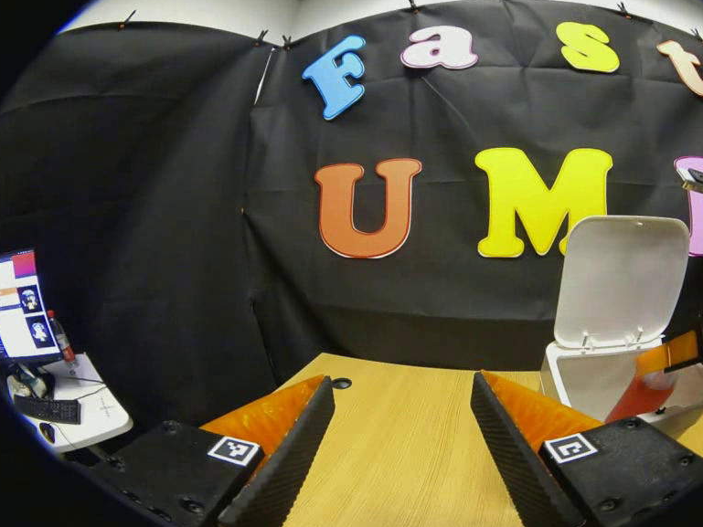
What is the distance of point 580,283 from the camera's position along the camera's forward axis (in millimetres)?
255

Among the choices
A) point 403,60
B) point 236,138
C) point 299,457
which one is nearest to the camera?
point 299,457

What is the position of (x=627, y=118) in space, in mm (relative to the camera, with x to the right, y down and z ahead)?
(633, -406, 370)

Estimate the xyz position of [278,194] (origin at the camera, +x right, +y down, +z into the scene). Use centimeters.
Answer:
(-22.2, -22.7, 82.3)

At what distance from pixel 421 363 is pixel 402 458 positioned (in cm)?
35.4

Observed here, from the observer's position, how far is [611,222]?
0.216m

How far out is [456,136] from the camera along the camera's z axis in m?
0.596

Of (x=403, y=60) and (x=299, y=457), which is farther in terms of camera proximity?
(x=403, y=60)

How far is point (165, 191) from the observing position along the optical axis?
661 mm

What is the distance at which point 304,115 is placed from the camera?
783mm

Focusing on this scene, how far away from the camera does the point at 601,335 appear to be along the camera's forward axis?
258 mm

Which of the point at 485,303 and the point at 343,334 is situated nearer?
the point at 485,303

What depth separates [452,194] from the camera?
62.4 cm

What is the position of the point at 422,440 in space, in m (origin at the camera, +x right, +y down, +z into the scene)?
(0.114, 0.383, 0.446)

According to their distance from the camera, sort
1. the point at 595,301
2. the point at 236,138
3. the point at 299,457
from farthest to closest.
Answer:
the point at 236,138
the point at 595,301
the point at 299,457

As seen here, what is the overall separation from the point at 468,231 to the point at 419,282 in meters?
0.184

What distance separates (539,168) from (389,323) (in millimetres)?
574

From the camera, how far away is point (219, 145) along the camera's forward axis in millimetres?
779

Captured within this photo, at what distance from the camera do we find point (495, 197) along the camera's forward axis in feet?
1.883

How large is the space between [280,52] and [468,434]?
1.405 m

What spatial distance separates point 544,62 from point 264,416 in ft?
2.903

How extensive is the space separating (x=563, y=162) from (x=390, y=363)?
2.429 ft

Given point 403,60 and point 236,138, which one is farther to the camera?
point 236,138
